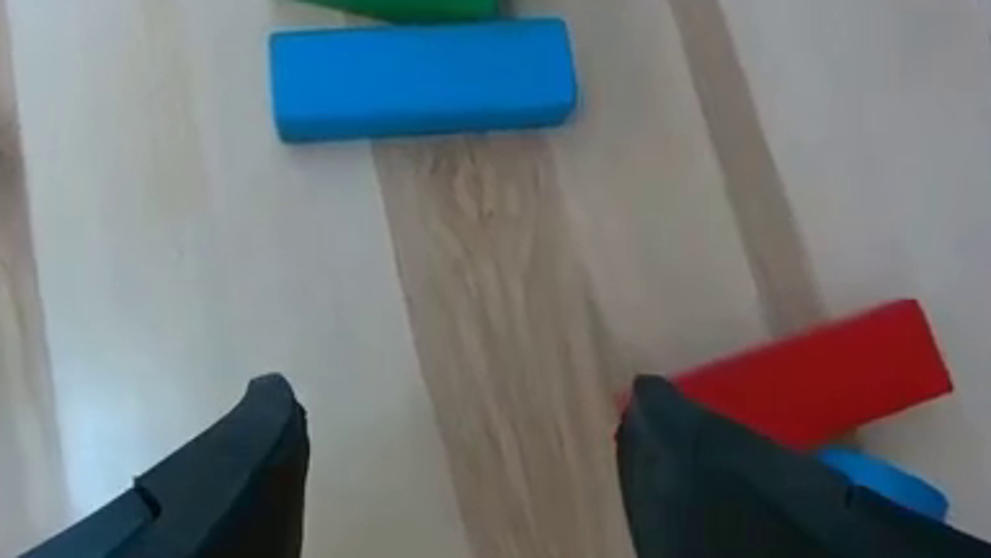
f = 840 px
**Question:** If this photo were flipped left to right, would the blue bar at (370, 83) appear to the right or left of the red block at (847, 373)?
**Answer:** right

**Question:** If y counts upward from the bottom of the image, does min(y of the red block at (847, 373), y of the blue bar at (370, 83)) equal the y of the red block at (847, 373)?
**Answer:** yes

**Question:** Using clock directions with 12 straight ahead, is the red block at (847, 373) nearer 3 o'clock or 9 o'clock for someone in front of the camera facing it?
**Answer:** 9 o'clock

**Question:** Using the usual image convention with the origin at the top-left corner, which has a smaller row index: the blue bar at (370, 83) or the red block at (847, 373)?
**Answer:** the blue bar

